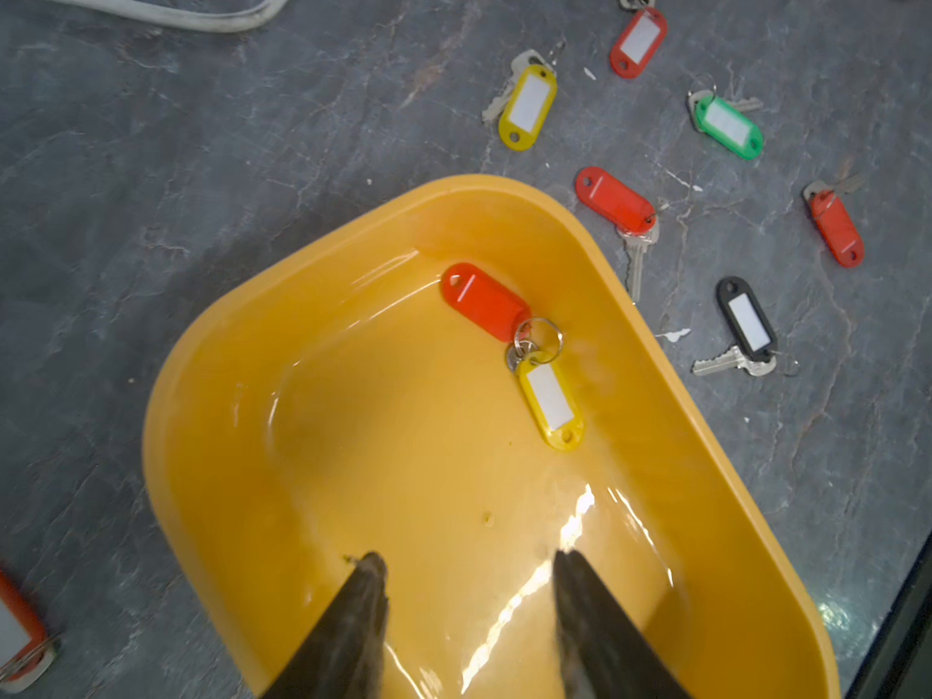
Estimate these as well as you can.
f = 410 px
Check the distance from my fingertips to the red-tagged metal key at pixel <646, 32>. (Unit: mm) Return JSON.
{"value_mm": 292}

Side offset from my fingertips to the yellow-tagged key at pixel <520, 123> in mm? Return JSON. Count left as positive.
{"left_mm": -28}

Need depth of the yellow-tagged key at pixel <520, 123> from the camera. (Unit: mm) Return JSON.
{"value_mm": 225}

